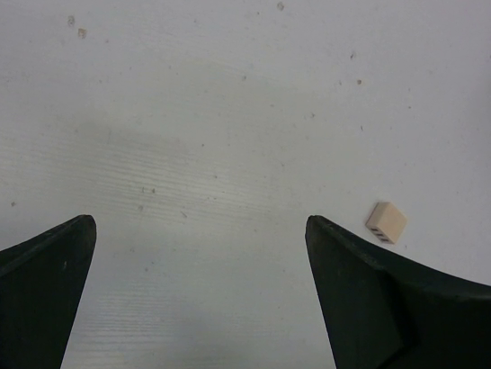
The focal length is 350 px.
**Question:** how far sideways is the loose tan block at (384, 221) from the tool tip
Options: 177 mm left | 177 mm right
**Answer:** 177 mm right

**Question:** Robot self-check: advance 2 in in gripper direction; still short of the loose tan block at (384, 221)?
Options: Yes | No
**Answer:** Yes

